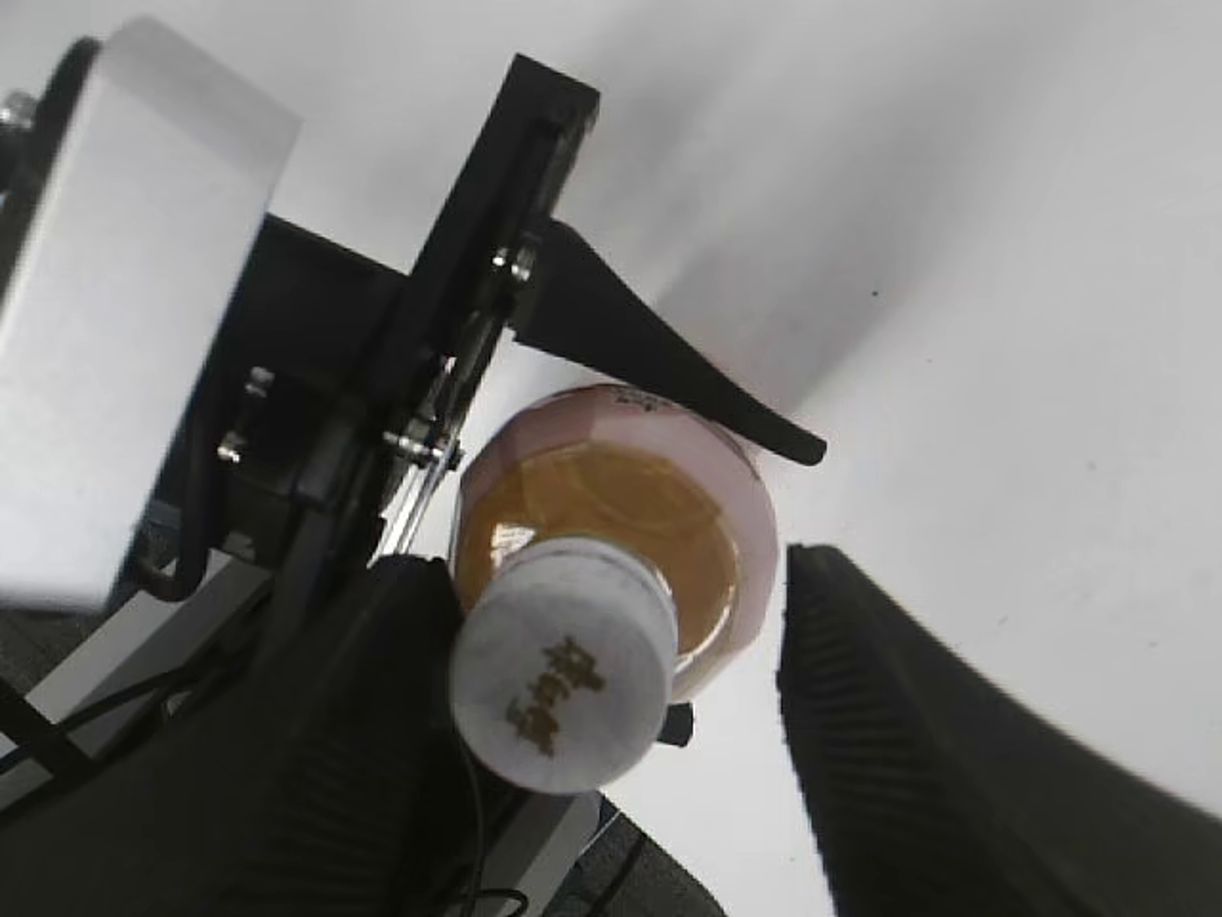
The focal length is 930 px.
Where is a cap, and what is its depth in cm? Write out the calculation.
Location: (566, 650)
Edge pixels: (524, 786), (605, 544)
Size in pixels = √((605 − 524)² + (786 − 544)²) = 255 px
True size ≈ 3.4 cm
Depth = focal length × true size / size in pixels = 930 × 3.4 / 255 = 12.4 cm
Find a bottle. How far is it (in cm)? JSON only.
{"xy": [613, 558], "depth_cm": 13.3}
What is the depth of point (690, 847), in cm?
36.3
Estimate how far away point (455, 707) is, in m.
0.124
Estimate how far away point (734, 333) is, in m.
0.328
